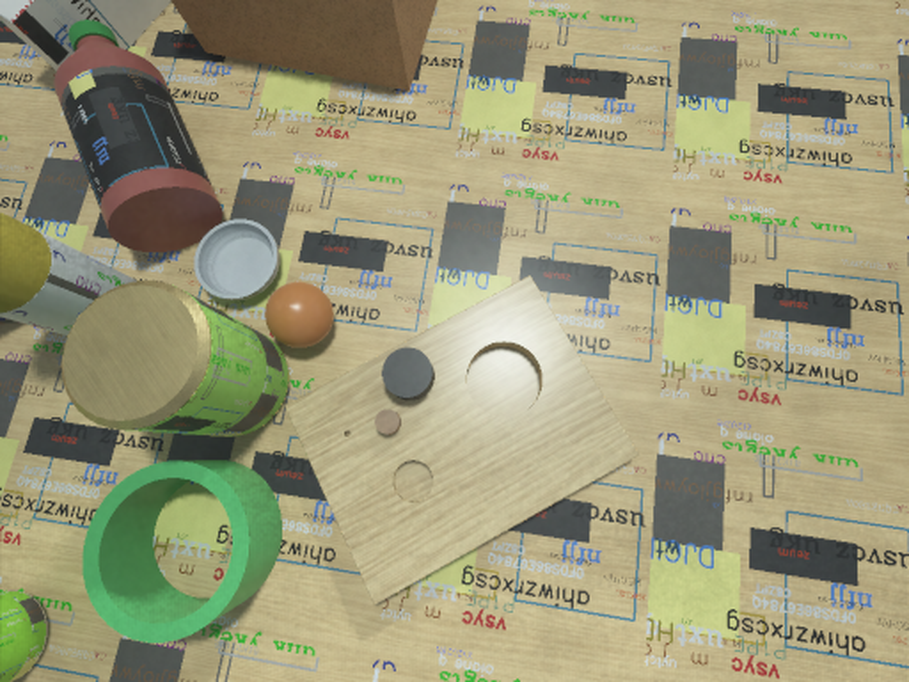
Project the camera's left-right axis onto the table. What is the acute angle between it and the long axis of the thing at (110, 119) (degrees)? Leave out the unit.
63
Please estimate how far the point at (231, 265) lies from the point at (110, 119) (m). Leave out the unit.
0.112
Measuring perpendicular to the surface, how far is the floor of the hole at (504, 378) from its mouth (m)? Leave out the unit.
0.015
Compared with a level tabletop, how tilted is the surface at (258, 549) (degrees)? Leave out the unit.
90
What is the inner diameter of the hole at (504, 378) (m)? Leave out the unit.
0.049
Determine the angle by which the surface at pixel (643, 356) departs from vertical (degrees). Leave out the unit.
90
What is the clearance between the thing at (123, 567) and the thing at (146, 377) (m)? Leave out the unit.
0.015
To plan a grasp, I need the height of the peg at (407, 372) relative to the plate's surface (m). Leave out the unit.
0.018
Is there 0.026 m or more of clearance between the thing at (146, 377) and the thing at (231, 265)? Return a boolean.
False
